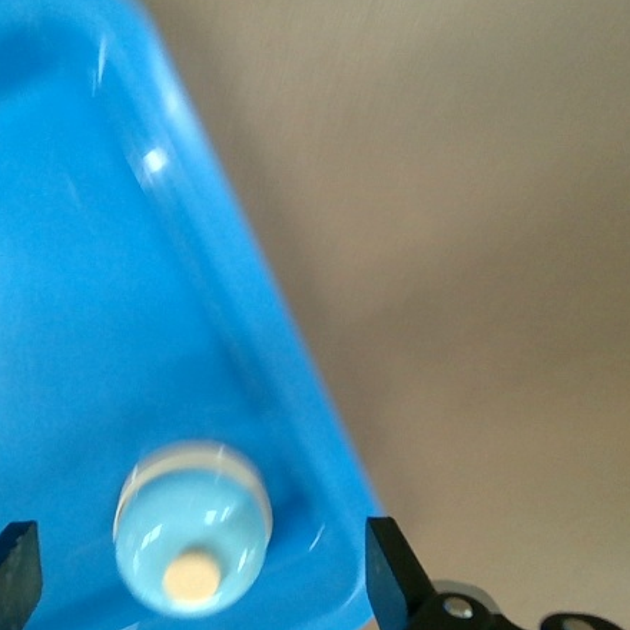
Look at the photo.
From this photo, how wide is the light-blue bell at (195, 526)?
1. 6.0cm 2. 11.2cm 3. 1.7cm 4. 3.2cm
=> 1
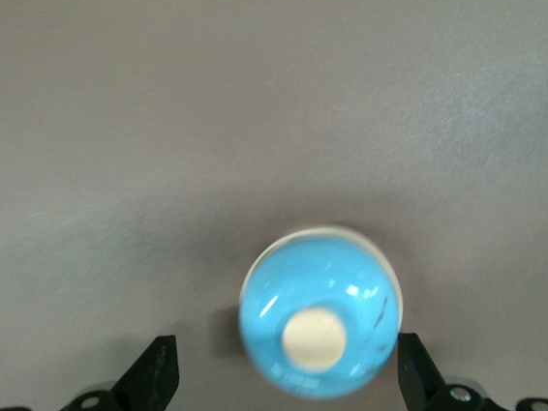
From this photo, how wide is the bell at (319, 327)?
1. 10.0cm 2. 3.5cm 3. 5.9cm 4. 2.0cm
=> 3
